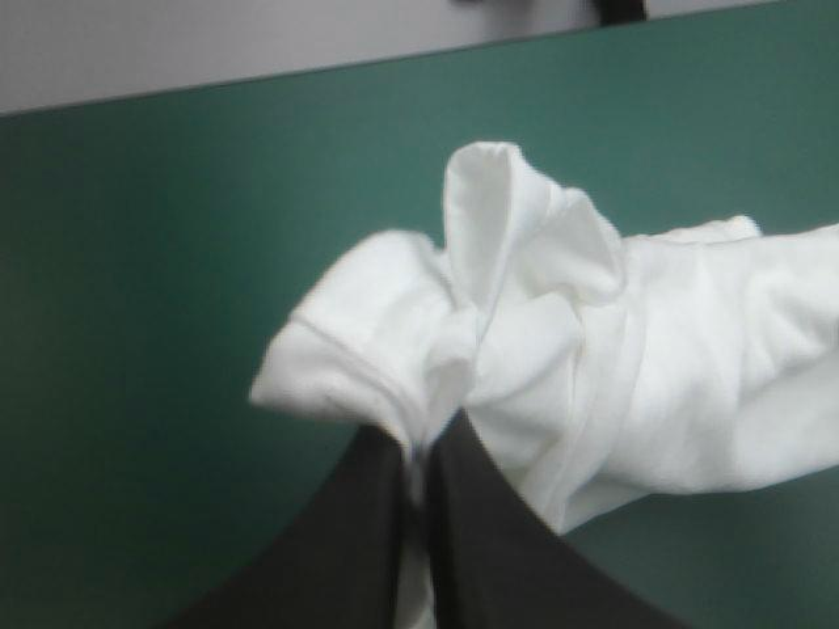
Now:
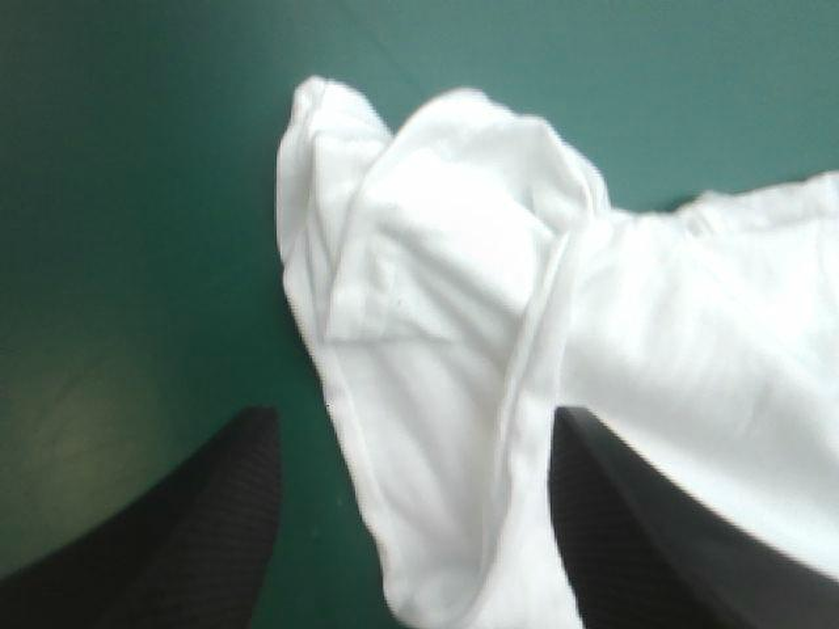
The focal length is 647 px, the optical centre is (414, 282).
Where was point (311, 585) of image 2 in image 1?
out of view
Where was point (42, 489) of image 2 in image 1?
out of view
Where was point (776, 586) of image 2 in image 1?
on the gripper
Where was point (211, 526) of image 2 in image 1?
on the gripper
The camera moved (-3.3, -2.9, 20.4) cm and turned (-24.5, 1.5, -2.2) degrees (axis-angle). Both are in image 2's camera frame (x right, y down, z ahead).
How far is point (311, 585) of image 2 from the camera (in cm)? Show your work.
Match in image 1: out of view, so can't triangulate
Depth by eye ≈ 22.5 cm
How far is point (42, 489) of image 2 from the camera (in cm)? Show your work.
Match in image 1: out of view, so can't triangulate
Depth by eye ≈ 21.3 cm
